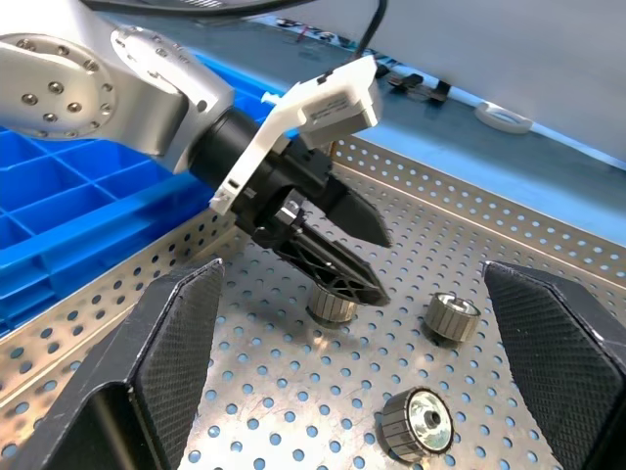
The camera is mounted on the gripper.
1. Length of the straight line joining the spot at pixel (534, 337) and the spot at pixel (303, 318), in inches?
7.9 in
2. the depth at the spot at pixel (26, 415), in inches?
7.7 in
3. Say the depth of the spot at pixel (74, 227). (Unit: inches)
8.6 in
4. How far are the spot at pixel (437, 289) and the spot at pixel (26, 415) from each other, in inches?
11.1 in
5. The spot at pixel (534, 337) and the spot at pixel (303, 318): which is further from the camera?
the spot at pixel (303, 318)
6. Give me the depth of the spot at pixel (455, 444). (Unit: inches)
8.7 in
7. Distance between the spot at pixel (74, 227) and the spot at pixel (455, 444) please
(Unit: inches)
10.0 in
